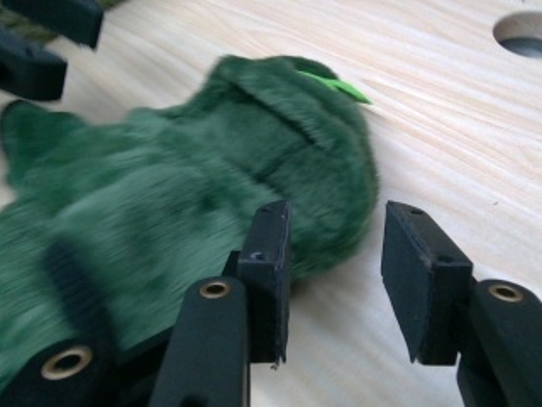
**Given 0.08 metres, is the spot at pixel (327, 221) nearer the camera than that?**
no

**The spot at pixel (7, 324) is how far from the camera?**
125 millimetres

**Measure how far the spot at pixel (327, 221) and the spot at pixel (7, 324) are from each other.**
110 millimetres

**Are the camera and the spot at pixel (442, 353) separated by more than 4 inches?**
no

